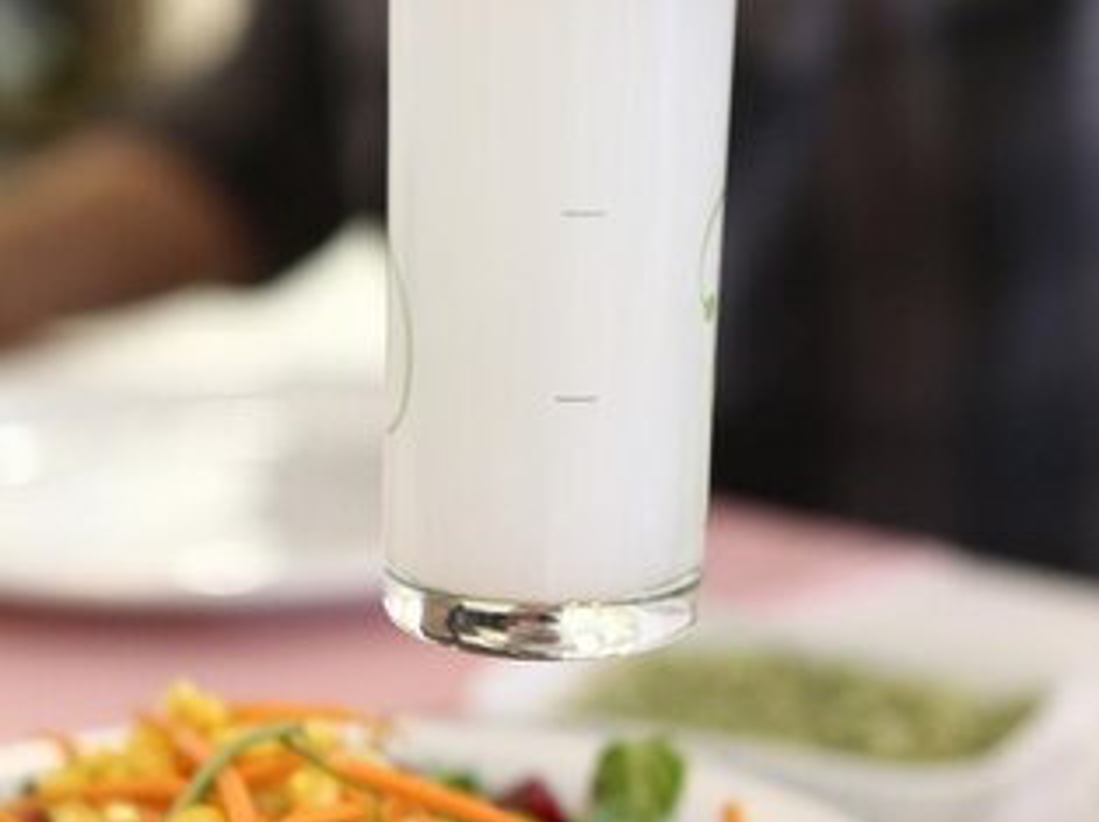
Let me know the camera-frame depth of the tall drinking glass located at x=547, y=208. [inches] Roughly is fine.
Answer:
25 in
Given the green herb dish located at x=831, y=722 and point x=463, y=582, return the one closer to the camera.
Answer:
point x=463, y=582
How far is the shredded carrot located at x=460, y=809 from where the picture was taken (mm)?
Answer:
723 mm
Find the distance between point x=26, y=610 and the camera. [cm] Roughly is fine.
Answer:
109 cm
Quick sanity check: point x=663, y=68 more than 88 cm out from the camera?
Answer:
nope
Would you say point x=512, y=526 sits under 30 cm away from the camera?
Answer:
nope
